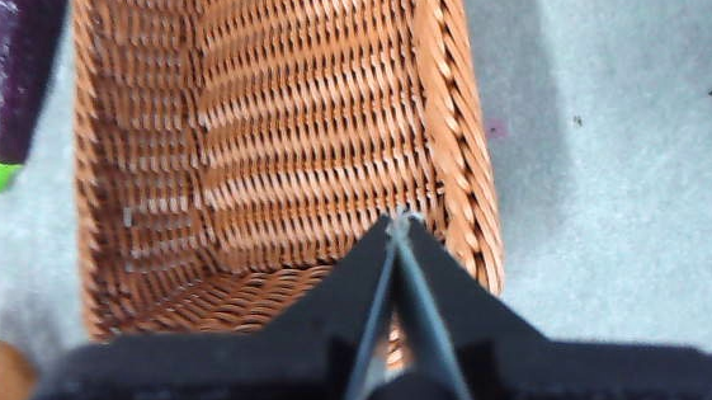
Along the approach direction, how far must the gripper still advance to reach the basket near 268,55? About 17.5 centimeters.
Give the along-axis distance from the fingertip plane to the eggplant near 22,52. 23.0 centimeters ahead.
What lateral offset do the fingertips have to make up to be aligned with the eggplant near 22,52? 23.5 centimeters left.
Do we move right or left to line up with the basket near 268,55? Left, I think.
